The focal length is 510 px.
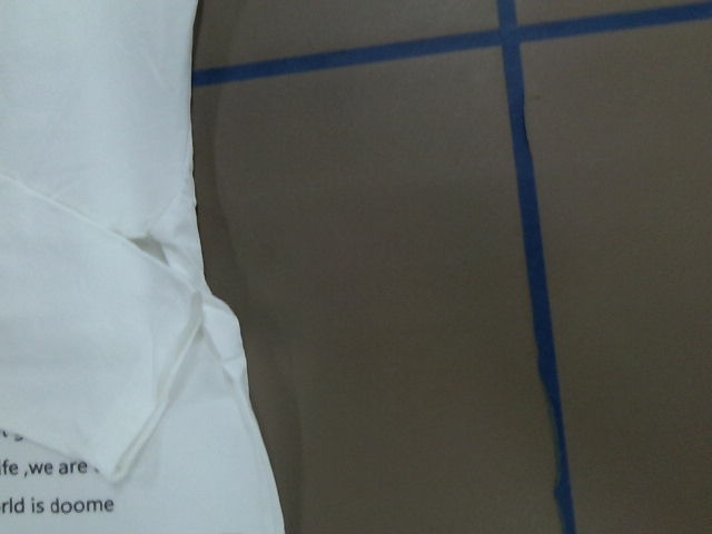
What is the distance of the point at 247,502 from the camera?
289 mm

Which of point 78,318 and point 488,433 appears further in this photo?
point 78,318

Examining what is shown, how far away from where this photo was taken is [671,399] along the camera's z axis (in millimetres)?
274

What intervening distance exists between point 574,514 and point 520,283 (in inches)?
5.02

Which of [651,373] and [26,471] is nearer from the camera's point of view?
[651,373]

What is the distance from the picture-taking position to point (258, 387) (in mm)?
295

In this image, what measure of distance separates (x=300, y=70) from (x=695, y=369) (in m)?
0.275

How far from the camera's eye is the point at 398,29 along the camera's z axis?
11.72 inches

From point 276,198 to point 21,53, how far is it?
18.4 centimetres

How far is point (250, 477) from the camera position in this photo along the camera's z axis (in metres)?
0.290

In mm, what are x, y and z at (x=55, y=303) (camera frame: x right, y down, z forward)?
(-179, 22, 304)

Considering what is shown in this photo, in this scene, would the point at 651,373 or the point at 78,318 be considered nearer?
the point at 651,373

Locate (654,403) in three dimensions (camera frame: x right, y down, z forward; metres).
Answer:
(0.159, 0.074, 0.275)

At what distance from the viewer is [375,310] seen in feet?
0.955

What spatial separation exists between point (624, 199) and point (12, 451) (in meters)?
0.380

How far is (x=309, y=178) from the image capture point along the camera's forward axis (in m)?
0.299

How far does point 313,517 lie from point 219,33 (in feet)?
0.940

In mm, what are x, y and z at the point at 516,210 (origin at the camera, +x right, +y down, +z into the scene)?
(89, -30, 287)

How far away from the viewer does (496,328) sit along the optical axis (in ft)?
0.934

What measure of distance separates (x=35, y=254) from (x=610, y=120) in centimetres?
34.1

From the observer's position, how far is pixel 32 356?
0.305 m
